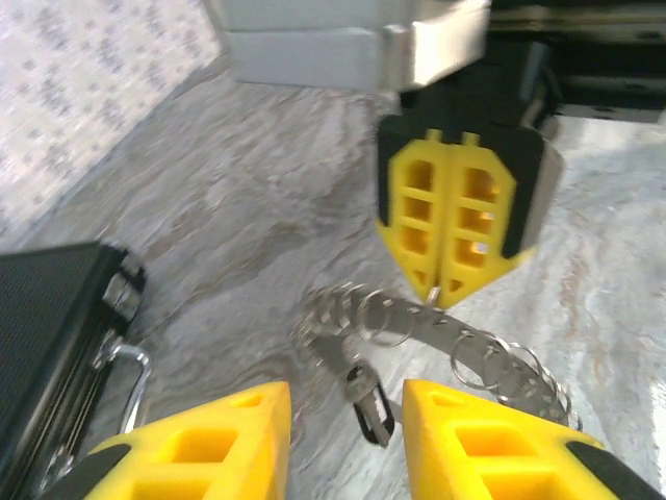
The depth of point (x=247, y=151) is 54.4 cm.
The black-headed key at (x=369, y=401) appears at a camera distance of 23.2 cm.
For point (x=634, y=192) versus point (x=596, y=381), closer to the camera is point (x=596, y=381).
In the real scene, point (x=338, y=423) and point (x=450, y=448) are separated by 24.7 cm, point to point.
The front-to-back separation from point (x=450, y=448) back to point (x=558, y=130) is 8.0 cm.
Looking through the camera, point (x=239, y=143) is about 56.2 cm away.
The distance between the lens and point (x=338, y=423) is 29.1 cm.
